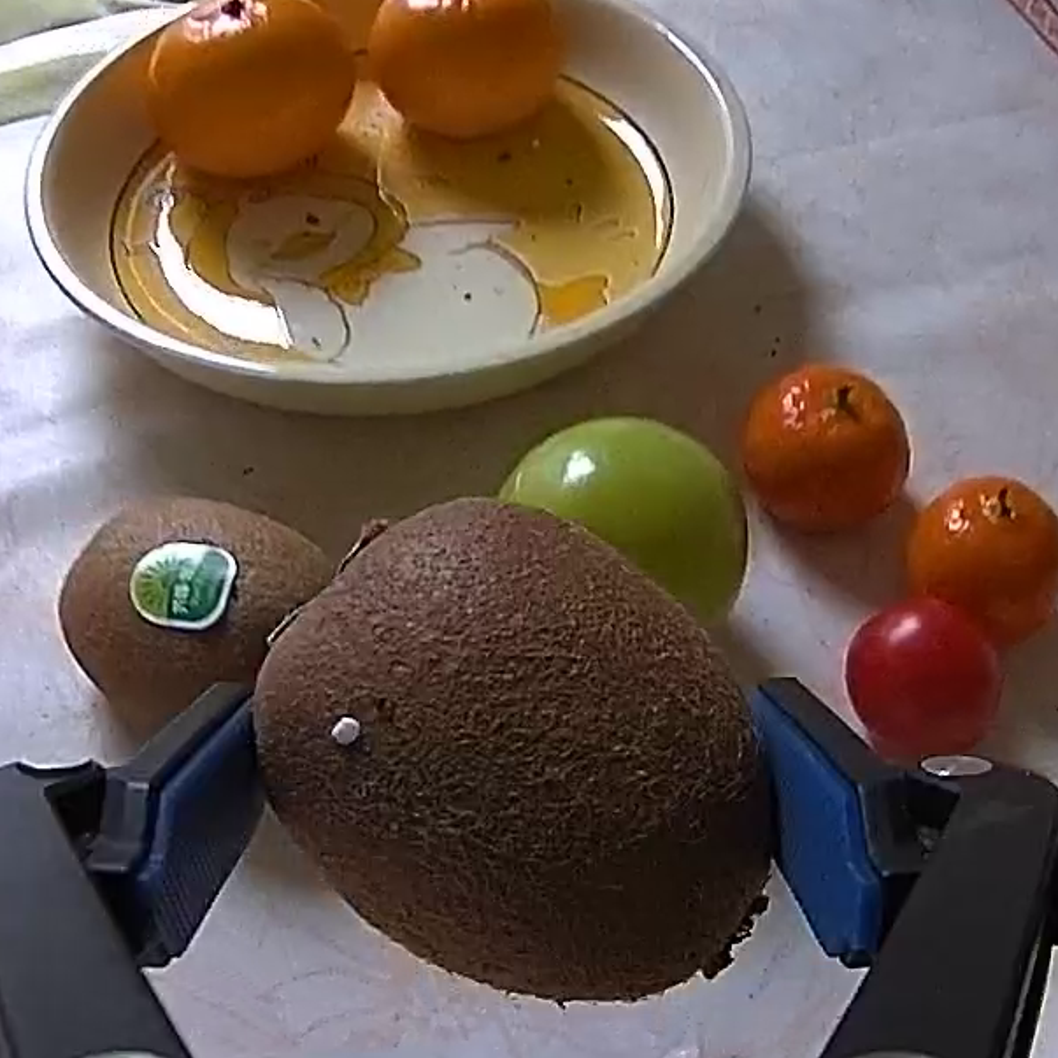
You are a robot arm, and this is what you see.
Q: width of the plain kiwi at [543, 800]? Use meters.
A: 0.057 m
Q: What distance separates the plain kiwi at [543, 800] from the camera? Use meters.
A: 0.121 m
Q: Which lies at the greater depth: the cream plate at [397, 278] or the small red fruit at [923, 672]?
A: The cream plate
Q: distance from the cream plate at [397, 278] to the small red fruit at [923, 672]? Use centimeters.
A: 17.8 cm
